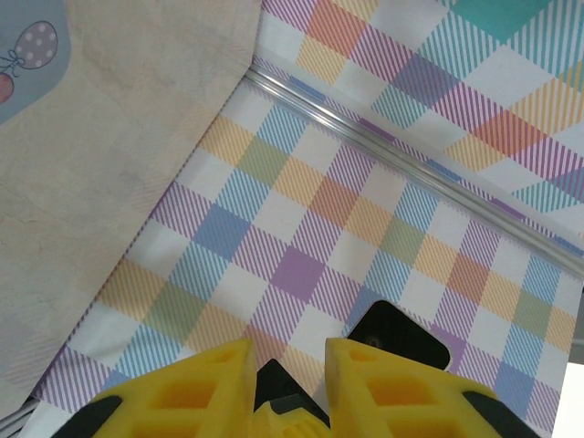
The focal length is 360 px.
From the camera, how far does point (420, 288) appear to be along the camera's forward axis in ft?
2.56

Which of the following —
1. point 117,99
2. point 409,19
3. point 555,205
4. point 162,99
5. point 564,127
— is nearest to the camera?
point 117,99

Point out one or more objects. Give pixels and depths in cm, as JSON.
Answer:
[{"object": "metal rail", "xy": [391, 150], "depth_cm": 80.7}]

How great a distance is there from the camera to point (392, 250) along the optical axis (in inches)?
30.96

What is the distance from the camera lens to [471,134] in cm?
66.7

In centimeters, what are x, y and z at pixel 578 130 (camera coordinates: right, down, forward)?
(45.7, -14.1, 55.4)

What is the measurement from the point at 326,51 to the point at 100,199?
47.3 cm

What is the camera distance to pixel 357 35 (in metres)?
0.59

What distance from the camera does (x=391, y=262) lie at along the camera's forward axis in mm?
780

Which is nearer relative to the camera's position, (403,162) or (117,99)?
(117,99)

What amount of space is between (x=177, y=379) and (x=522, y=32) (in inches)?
23.07

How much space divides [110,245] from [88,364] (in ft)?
0.83

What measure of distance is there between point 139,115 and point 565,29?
52.3 cm

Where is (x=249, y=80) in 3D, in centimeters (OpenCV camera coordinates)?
(-8.3, -30.9, 79.3)

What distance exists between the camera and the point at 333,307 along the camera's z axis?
732 millimetres

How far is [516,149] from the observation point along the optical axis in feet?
2.12

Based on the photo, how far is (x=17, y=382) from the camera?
1.496 ft

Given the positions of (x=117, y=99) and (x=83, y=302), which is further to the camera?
(x=83, y=302)
